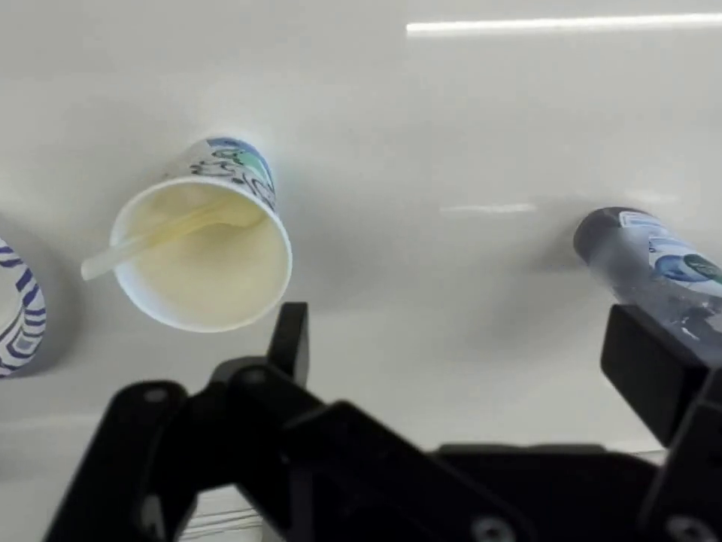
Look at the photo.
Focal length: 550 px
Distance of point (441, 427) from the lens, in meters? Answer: Approximately 0.519m
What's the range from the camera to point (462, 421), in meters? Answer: Approximately 0.518m
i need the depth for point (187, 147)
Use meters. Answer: Approximately 0.356m
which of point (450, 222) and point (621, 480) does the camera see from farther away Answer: Point (450, 222)
